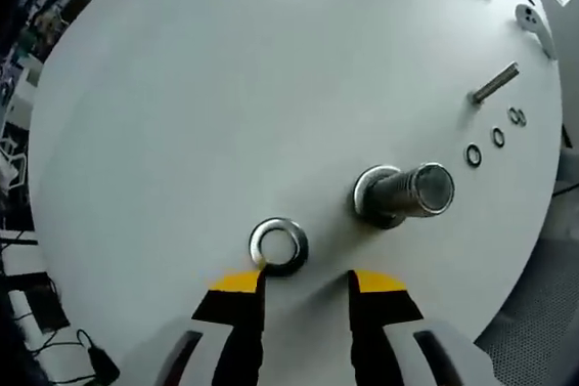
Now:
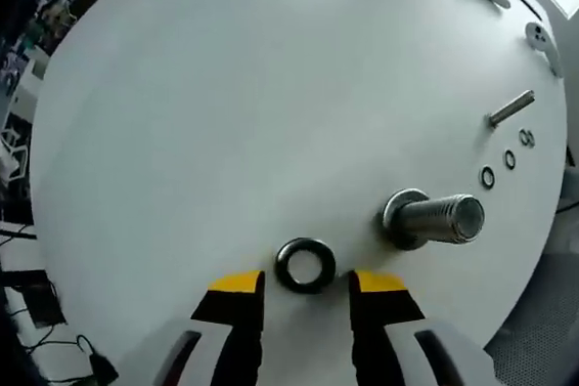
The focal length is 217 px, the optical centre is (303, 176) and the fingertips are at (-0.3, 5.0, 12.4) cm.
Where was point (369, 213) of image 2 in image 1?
[342, 191]
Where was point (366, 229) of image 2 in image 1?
[340, 210]
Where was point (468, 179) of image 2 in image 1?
[451, 157]
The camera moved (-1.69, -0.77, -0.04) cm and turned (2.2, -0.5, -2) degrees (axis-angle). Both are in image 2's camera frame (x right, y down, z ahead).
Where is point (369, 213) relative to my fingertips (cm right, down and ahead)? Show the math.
In image 1: (342, 191)
Lens distortion: small
Without the rotation = (342, 191) rotated by (-2.2, 0.5, 2) degrees = (343, 201)
Shift in x = 343 - 369 = -26 px
Pixels from centre = 343 - 303 = 40 px
Depth = (focal length · move right - pixels from centre · move ahead) / shift = (217 · (-1.69) - 40 · (-0.04)) / (-26) = (-366.73 - (-1.6)) / (-26) = -365.13 / (-26) = 14.0 cm
Right of the camera ≈ 4.4 cm
Down from the camera ≈ 2.5 cm
Offset = (right, down, depth) - fingertips = (4.4, 2.5, 14.0) - (-0.3, 5.0, 12.4) = (4.7, -2.5, 1.6) cm
Would closing now pinch that exact spot? no
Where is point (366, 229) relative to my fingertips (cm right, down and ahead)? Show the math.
In image 1: (340, 210)
Lens distortion: too large to triangulate
Depth ≈ 12.9 cm
Right of the camera ≈ 3.9 cm
Down from the camera ≈ 3.3 cm
Offset = (right, down, depth) - fingertips = (3.9, 3.3, 12.9) - (-0.3, 5.0, 12.4) = (4.2, -1.7, 0.5) cm
Would closing now pinch that exact spot? maybe
